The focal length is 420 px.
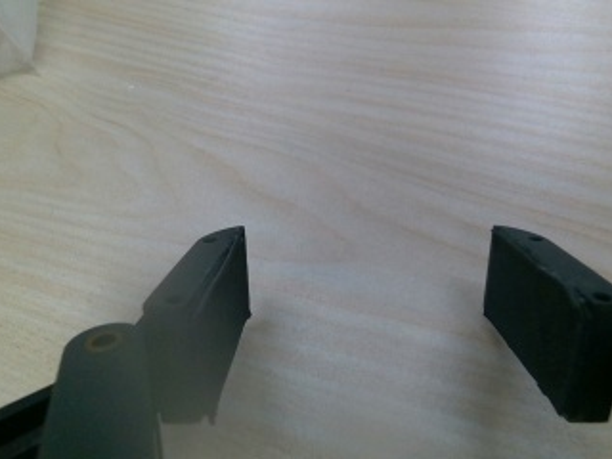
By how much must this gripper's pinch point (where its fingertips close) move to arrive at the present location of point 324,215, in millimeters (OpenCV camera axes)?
(-10, -11, 18)

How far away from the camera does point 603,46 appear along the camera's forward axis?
162mm

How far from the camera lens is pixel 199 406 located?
7.0 cm

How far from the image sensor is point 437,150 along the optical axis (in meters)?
0.140

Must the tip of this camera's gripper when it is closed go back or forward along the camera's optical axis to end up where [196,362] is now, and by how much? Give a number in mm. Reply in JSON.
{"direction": "back", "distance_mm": 43}

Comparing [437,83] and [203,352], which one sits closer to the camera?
[203,352]

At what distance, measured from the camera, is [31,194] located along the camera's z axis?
0.466 ft

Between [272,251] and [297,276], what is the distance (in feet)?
0.037

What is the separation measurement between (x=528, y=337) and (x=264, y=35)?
0.159 metres

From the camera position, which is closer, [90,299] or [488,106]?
[90,299]

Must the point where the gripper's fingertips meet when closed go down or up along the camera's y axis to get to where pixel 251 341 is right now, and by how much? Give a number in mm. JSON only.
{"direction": "down", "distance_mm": 23}

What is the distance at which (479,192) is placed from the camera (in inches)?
5.10

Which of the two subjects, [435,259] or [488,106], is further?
[488,106]

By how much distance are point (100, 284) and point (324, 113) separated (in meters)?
0.093

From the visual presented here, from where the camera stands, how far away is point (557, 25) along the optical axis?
171 millimetres

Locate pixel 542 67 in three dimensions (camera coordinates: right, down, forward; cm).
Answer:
(9.4, -6.4, 15.8)

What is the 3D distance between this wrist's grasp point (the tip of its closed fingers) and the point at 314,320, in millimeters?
23

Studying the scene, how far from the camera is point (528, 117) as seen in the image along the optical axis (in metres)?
0.145

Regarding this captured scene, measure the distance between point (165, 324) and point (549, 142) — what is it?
0.446 feet

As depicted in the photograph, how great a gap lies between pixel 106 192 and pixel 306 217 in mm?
67

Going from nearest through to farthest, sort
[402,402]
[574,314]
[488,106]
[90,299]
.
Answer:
[574,314]
[402,402]
[90,299]
[488,106]

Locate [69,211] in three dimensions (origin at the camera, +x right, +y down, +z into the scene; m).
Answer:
(-0.075, -0.006, 0.137)

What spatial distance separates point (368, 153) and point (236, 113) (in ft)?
0.171

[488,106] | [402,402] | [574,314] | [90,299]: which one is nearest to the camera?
[574,314]

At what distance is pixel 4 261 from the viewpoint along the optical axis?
12.9cm

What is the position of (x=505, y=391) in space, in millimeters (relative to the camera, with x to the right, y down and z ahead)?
(49, 40, 98)

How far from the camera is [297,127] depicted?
0.150 meters
